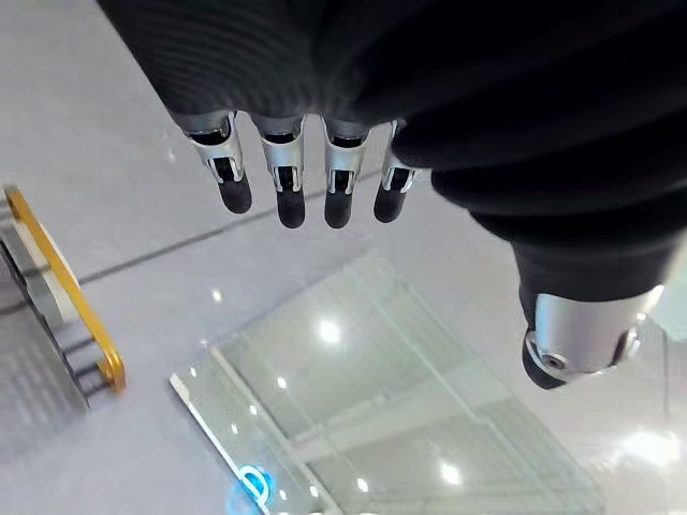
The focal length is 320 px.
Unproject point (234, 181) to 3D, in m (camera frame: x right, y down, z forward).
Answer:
(-0.054, -0.039, 0.149)

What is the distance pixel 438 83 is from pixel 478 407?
2.941 ft

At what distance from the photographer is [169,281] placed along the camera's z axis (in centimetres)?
66.7

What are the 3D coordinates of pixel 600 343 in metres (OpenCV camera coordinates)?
(0.154, 0.048, 0.200)

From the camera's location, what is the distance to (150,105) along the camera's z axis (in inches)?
32.82

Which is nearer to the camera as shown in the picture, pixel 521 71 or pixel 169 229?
pixel 521 71

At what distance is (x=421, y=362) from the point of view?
0.812 meters

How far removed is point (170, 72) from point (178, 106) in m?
0.011

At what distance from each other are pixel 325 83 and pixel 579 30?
0.045 m

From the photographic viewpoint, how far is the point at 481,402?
0.812 metres

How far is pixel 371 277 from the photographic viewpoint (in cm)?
85.3

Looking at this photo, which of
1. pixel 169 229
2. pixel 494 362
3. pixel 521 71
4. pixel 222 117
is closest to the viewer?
pixel 521 71

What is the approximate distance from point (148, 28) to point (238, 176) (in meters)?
0.075

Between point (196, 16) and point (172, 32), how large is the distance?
1.7 centimetres

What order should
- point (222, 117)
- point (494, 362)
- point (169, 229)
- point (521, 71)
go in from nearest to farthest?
point (521, 71)
point (222, 117)
point (169, 229)
point (494, 362)

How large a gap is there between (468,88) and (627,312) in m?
0.188

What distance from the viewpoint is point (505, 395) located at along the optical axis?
2.749ft

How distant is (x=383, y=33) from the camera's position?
52 mm

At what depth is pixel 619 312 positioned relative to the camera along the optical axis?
0.177m

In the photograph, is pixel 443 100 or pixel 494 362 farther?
pixel 494 362

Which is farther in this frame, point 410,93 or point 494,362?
point 494,362

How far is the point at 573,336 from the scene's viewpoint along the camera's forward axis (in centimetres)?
20.1

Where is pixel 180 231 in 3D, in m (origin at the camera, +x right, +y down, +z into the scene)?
(-0.381, -0.077, 0.717)
